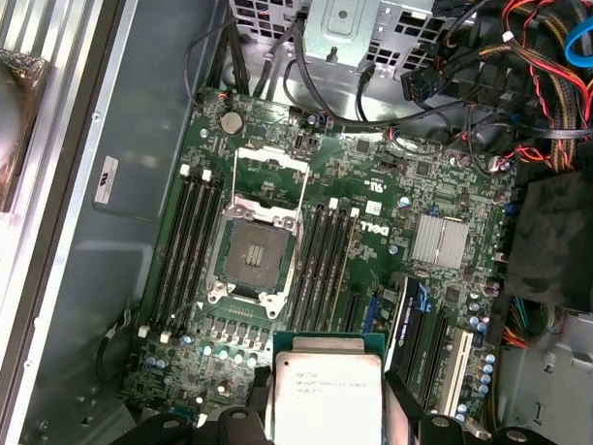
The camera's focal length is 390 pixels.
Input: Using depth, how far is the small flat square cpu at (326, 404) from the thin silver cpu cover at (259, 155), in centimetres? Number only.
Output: 20.9
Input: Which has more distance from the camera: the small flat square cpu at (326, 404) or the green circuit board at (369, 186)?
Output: green circuit board
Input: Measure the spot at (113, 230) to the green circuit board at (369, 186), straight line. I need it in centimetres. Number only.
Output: 21.8
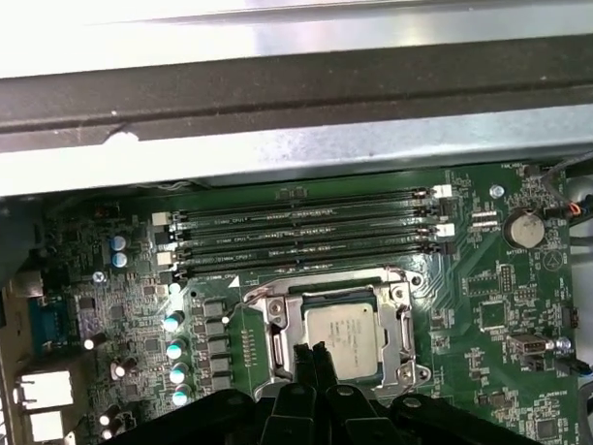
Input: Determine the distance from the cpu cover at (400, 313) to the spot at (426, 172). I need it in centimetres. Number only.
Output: 8.1
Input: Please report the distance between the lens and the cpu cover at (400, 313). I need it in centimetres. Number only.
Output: 21.5
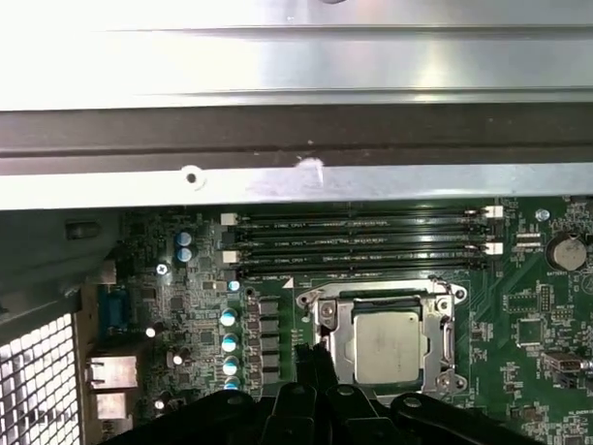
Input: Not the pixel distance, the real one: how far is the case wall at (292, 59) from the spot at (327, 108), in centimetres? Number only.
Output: 19.2
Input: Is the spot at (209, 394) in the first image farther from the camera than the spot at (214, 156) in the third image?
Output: Yes.
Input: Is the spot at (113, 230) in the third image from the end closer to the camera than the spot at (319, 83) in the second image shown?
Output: No.
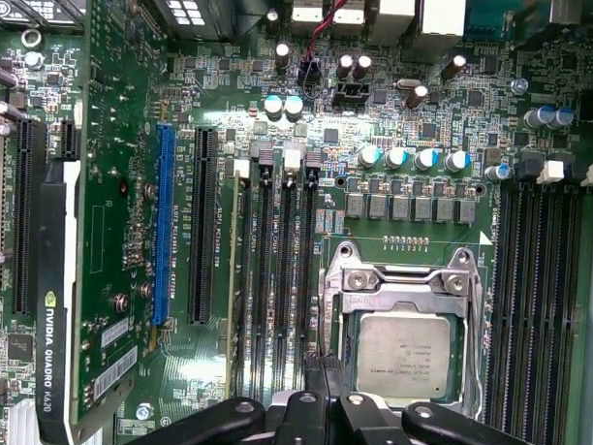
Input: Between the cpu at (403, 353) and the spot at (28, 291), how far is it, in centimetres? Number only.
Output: 17.5
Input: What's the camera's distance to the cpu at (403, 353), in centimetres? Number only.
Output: 17.5
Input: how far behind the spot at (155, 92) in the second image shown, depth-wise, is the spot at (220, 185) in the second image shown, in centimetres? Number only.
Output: 15.0
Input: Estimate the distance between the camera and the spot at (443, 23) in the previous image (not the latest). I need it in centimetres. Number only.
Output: 24.8
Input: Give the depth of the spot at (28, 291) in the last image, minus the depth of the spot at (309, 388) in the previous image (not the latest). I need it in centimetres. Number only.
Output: 5.5
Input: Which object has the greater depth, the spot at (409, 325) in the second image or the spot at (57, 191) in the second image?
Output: spot at (409, 325) in the second image
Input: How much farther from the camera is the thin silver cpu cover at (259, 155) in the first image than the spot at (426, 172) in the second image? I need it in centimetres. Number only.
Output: 9.0
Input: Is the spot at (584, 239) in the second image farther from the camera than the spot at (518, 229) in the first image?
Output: No.
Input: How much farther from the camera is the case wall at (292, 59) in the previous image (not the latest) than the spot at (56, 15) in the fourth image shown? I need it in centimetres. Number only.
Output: 8.0
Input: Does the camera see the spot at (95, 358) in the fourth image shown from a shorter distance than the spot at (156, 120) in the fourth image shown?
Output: Yes.
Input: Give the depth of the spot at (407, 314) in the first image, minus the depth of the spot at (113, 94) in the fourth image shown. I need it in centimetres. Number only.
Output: 15.5
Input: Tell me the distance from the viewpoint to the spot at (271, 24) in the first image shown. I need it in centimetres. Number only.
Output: 34.9
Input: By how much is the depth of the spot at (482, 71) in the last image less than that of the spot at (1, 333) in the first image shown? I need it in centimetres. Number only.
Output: 18.2
